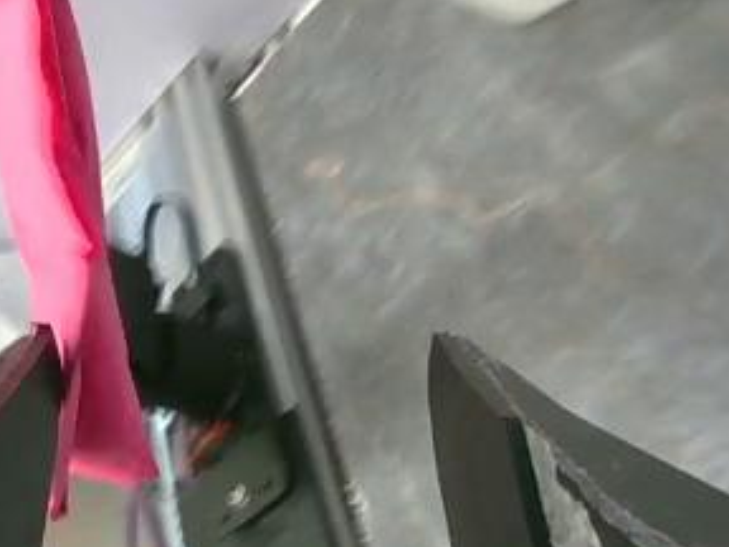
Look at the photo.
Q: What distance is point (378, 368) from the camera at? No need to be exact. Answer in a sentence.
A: It's about 564 mm away.
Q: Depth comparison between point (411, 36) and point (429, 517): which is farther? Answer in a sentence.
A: It would be point (411, 36).
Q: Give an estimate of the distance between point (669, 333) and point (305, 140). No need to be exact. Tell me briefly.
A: ~316 mm
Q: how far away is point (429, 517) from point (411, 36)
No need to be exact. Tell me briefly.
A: roughly 304 mm
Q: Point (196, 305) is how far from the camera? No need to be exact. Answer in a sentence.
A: I'd estimate 688 mm.
